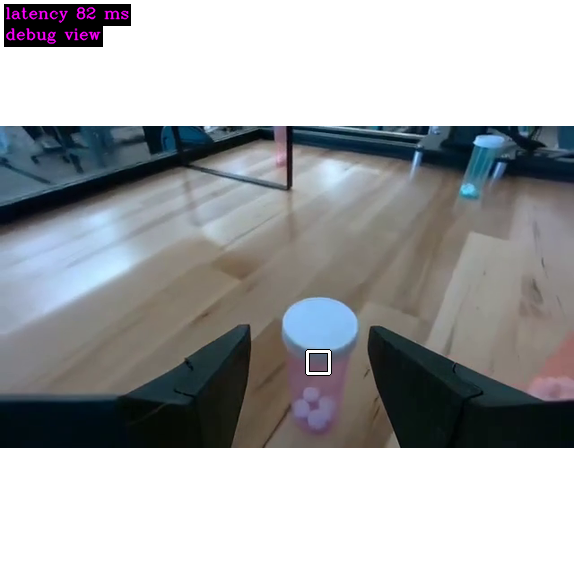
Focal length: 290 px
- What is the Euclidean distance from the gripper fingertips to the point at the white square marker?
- 0.7 in.
